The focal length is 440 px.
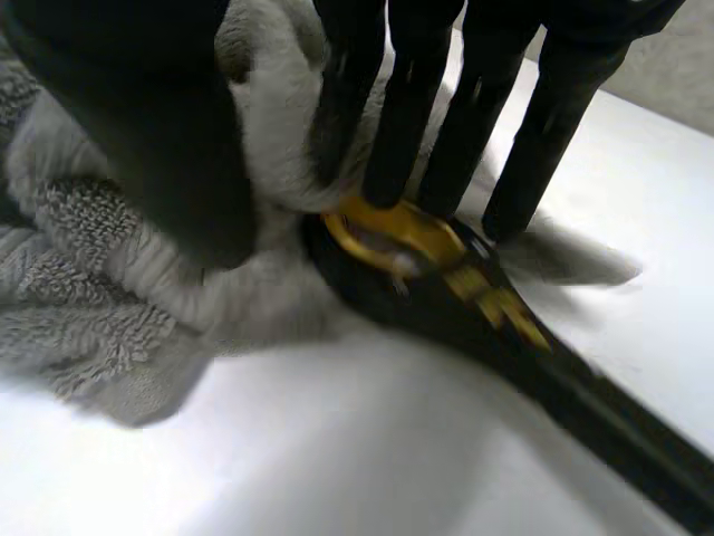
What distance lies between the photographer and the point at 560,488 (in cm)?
14.9

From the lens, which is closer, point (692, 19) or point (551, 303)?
point (551, 303)

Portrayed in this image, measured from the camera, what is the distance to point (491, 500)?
142 mm

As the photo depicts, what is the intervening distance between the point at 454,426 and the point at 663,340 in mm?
132

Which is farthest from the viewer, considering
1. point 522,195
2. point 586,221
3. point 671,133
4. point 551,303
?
point 671,133

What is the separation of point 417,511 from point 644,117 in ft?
1.84

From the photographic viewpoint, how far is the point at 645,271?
0.851ft

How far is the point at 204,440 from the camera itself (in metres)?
0.14

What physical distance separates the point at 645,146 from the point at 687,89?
161mm

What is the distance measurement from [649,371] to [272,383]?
0.17 metres

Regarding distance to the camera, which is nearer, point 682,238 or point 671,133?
point 682,238

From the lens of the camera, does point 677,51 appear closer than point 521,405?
No

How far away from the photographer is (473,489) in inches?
5.68

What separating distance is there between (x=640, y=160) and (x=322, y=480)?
0.41 metres

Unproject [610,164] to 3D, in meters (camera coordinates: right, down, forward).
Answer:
(0.222, -0.086, 0.376)

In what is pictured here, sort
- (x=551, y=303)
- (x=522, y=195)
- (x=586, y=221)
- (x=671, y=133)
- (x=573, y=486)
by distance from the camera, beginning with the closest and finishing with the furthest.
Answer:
(x=522, y=195) < (x=573, y=486) < (x=551, y=303) < (x=586, y=221) < (x=671, y=133)

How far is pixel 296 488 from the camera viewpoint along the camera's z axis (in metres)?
0.14

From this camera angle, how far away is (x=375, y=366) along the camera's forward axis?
17.4cm

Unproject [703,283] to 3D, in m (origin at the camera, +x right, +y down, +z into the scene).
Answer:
(0.211, 0.011, 0.263)

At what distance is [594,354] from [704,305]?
101 millimetres

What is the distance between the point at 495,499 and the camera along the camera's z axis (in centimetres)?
14.3

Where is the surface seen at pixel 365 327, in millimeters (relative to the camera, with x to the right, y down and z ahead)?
(5, 27, 187)

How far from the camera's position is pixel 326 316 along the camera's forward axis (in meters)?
0.19
